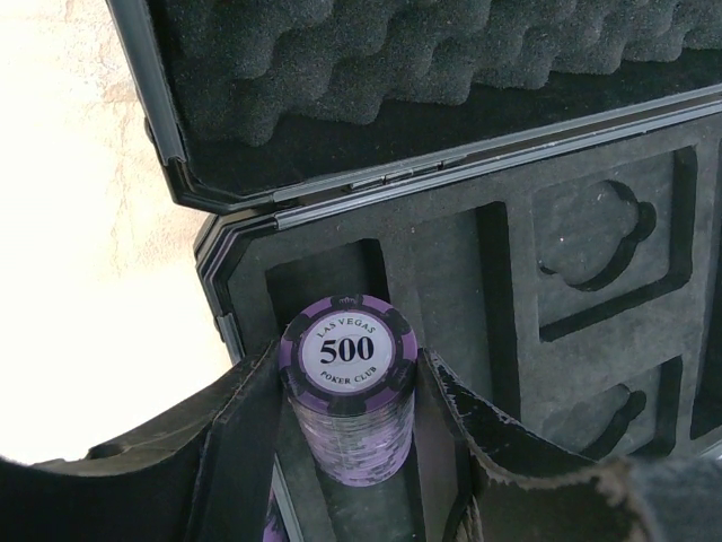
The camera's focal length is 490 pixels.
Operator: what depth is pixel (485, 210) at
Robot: 19.1 cm
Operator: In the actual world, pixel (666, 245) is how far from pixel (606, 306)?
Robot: 4.6 cm
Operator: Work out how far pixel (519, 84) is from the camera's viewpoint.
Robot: 16.7 cm
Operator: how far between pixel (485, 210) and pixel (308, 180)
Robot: 8.0 cm
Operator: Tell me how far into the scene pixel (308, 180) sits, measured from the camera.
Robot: 14.4 cm
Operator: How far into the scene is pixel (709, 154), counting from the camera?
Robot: 21.2 cm
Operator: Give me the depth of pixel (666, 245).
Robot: 23.3 cm
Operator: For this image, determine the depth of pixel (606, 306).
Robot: 22.4 cm
